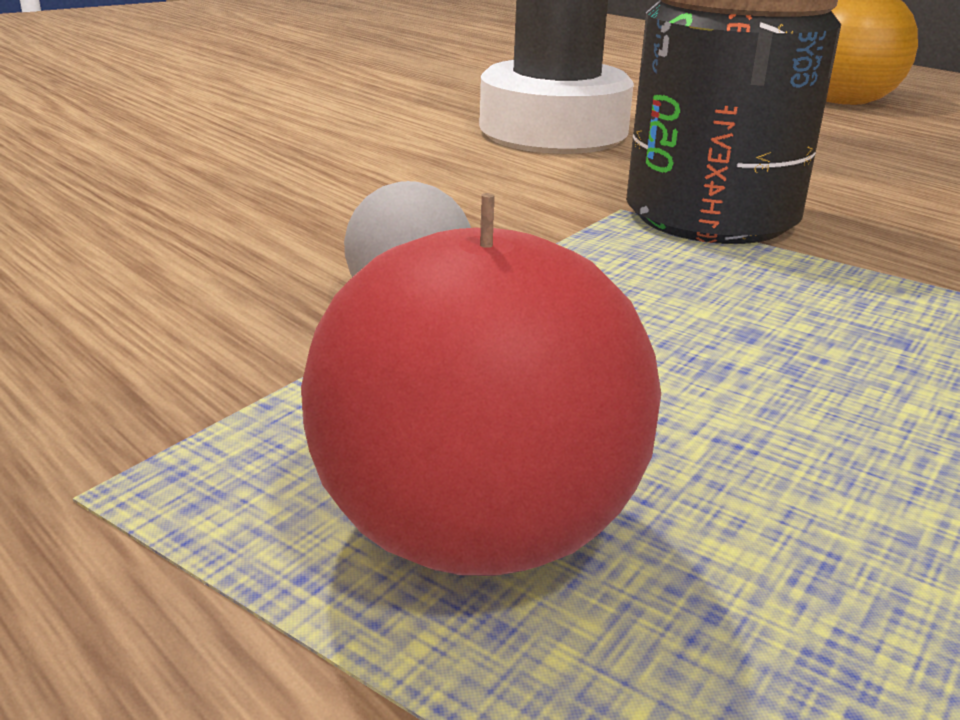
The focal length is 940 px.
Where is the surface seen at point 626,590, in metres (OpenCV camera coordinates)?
(0.031, 0.049, 0.199)

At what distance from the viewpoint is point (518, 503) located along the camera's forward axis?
16.8 cm

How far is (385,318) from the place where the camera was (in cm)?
17.2

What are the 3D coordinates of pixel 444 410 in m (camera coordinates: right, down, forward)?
(-0.006, 0.009, 0.163)

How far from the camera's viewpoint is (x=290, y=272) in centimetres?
34.6

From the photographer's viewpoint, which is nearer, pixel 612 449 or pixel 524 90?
pixel 612 449

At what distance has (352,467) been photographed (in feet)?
0.570

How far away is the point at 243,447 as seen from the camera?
0.242 metres

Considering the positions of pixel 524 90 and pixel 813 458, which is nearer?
pixel 813 458

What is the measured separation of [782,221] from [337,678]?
27.6 cm

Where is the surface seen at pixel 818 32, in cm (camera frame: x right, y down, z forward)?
(12.4, -12.0, 34.5)

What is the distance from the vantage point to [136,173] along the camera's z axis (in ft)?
1.463

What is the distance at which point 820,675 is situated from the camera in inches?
7.07

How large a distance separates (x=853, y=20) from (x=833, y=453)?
0.424 m

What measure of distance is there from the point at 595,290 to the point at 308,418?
0.200ft

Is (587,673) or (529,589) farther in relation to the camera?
(529,589)

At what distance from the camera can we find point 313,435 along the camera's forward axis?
7.22 inches

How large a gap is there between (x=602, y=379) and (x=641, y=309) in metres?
0.159

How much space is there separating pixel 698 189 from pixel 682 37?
58mm

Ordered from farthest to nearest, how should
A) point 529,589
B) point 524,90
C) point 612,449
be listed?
1. point 524,90
2. point 529,589
3. point 612,449

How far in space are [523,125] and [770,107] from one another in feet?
0.545

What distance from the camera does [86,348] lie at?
0.289m

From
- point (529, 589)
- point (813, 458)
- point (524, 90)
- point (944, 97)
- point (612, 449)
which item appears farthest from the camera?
point (944, 97)
